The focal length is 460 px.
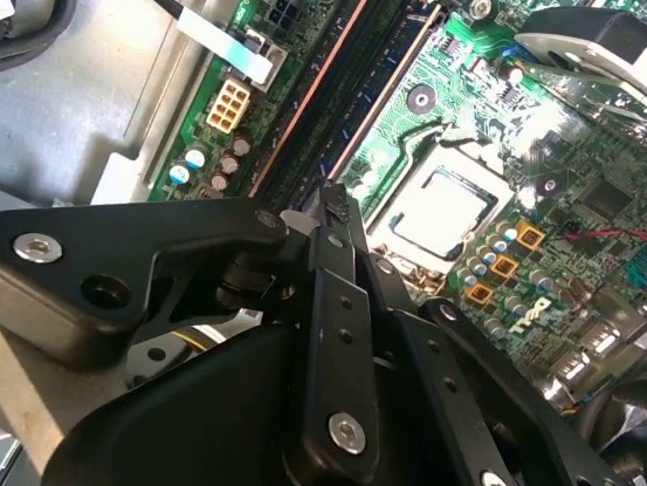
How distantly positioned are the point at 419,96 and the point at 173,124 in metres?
0.105

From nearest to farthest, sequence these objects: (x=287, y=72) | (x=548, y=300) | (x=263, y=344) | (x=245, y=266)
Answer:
1. (x=263, y=344)
2. (x=245, y=266)
3. (x=287, y=72)
4. (x=548, y=300)

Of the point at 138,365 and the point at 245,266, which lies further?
the point at 138,365

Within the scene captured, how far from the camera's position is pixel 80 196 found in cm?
21.6

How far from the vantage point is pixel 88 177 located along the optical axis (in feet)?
0.696

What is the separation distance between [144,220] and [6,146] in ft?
0.537

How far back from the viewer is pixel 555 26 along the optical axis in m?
0.136

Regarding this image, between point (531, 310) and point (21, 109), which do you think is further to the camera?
point (531, 310)

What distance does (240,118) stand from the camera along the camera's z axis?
181mm

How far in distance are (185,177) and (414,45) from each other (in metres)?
0.103

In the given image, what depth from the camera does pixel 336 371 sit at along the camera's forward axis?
0.074 metres

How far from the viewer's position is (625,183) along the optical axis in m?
0.217

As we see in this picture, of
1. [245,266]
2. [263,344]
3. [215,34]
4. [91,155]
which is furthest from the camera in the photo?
[91,155]

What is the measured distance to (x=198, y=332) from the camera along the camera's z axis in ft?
0.782

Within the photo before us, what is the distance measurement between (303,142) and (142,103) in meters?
0.074

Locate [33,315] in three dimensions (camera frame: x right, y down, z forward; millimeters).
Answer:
(-40, 10, 63)

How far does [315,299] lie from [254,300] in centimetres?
2.4

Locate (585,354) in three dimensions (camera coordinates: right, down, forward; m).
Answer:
(0.148, 0.063, 0.264)

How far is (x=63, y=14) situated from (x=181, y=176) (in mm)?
75

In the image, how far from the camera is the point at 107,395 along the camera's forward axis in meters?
0.065

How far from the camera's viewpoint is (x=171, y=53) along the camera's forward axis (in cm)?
18.9

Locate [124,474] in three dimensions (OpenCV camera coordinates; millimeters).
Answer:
(-22, 26, 52)

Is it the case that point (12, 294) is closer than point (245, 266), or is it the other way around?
point (12, 294)
